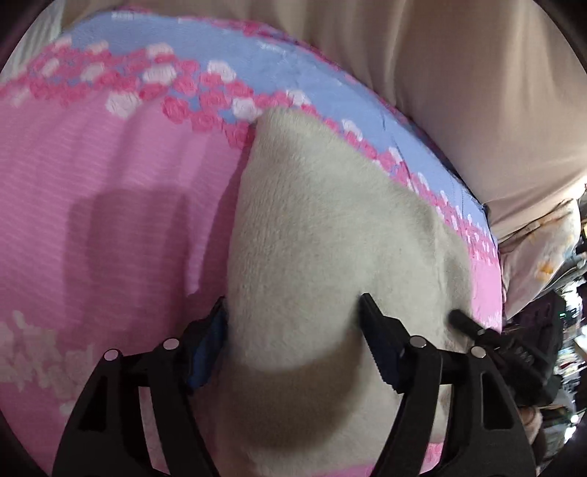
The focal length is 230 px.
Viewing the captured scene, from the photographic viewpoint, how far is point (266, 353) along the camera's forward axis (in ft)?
0.289

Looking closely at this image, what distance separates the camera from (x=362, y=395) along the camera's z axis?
92 mm

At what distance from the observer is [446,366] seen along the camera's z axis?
6.1 centimetres

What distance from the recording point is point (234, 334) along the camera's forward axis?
9.2 centimetres

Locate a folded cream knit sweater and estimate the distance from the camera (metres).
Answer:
(323, 235), 0.118 metres

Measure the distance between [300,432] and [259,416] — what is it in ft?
0.065

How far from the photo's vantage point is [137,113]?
117 millimetres

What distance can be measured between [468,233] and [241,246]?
22.63 inches

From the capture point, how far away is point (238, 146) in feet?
0.514

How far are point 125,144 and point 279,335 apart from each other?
0.151 meters

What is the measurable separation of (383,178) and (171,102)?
19.0cm

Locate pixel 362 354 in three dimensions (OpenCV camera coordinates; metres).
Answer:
(0.036, 0.056, 0.102)

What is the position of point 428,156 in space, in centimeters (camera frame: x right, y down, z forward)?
(31.3, -20.3, 42.6)

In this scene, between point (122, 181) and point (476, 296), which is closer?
point (122, 181)

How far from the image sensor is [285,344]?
0.091 metres

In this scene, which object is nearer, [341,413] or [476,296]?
[341,413]

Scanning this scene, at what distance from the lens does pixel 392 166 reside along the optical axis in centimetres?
29.0

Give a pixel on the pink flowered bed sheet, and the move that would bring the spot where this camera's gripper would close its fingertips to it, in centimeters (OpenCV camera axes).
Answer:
(109, 191), offset (-10.8, -6.6, -3.2)

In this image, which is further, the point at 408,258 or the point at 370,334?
the point at 408,258

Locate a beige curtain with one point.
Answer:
(458, 73)
